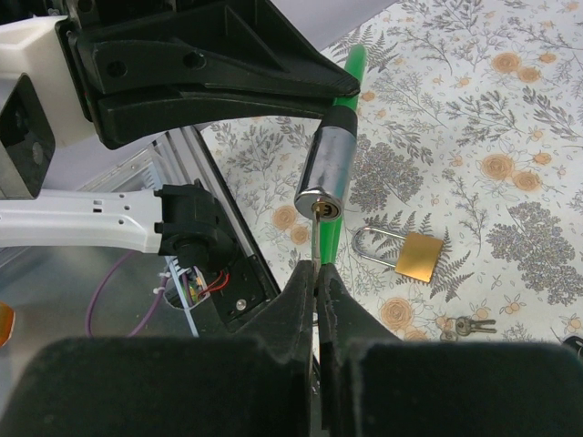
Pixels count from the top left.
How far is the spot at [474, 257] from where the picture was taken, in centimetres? 46.8 cm.
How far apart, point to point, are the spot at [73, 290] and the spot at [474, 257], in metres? 0.625 m.
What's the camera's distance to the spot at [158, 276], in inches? 24.6 in.
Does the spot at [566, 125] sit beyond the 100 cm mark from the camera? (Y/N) N.
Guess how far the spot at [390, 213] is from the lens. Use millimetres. 532 mm.
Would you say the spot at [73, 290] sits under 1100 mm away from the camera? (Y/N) Y.
